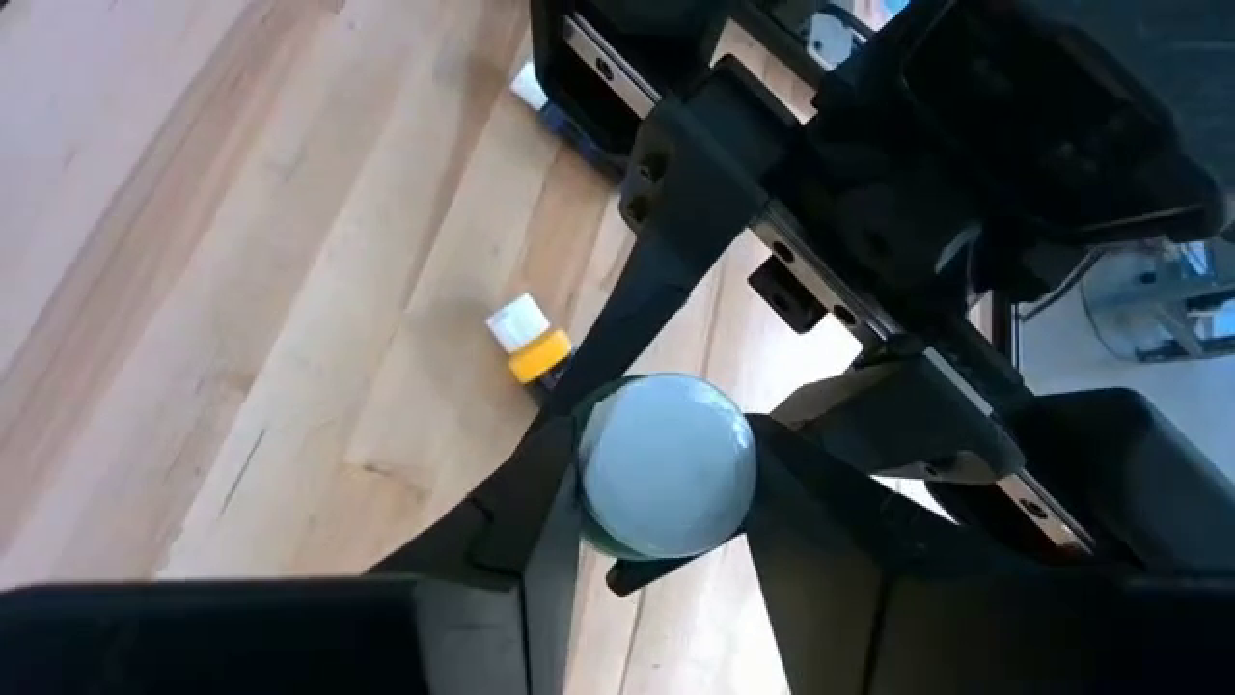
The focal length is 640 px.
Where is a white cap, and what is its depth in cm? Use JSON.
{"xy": [637, 531], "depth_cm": 9.3}
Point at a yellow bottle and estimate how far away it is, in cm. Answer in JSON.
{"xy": [525, 336], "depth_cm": 31.6}
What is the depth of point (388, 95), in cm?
33.1
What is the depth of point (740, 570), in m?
0.393
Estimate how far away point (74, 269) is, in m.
0.242
